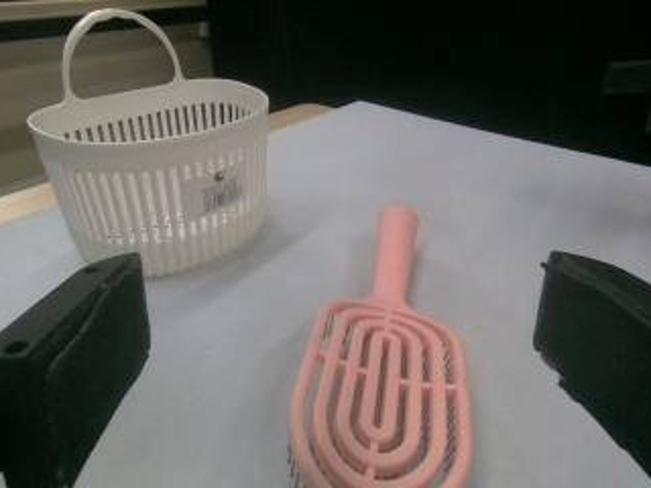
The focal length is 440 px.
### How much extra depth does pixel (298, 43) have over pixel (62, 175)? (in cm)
128.0cm

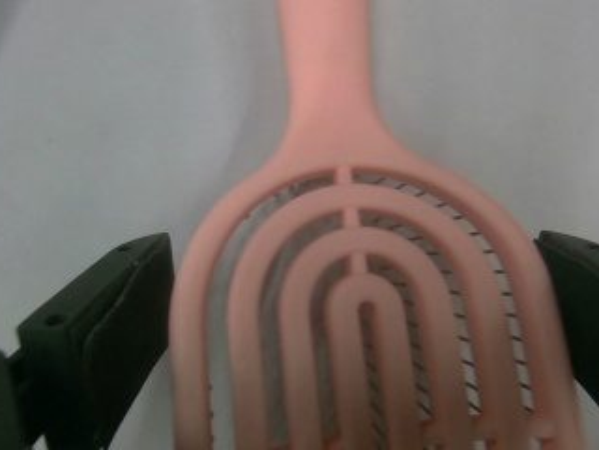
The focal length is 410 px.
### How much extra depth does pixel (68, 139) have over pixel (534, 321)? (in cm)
4.6cm

